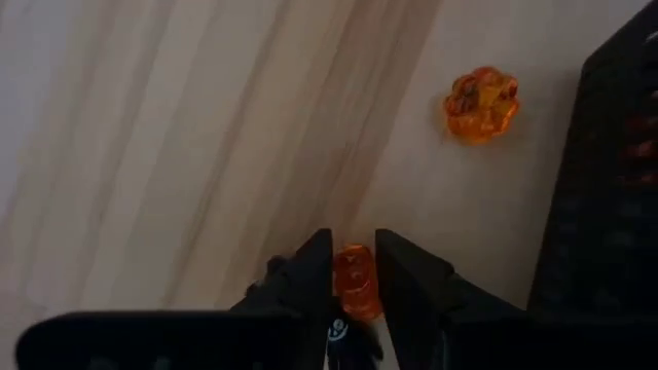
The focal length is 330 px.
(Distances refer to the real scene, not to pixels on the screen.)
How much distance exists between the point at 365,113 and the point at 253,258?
0.065 metres

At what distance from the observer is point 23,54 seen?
4.70 inches

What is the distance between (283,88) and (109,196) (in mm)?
74

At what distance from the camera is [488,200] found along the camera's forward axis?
0.382 ft

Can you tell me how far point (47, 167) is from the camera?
120 mm

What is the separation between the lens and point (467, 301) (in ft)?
0.202

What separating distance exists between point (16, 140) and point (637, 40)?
0.655ft

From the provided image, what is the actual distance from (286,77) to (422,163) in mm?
57

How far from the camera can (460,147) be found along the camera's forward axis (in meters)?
0.116

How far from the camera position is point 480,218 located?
4.59 inches

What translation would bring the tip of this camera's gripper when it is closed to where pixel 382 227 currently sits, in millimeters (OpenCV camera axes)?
(8, -5, 8)

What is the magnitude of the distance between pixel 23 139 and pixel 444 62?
15.4 centimetres

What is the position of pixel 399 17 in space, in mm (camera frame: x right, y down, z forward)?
(24, -60, 116)

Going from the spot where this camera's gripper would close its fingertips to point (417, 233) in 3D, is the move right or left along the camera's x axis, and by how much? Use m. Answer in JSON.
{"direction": "right", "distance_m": 0.020}

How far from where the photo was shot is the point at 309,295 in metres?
0.064

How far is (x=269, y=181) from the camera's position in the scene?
0.118m

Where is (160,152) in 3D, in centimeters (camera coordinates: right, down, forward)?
(-6.1, -1.3, 11.9)

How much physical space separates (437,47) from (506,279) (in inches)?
3.34

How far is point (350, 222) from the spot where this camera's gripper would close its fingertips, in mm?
11

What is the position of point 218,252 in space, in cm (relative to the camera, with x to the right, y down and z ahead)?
(-4.0, 2.3, 11.9)

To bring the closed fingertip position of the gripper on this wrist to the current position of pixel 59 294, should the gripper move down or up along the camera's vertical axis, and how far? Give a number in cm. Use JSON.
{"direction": "down", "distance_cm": 2.0}

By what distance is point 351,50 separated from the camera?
117 mm
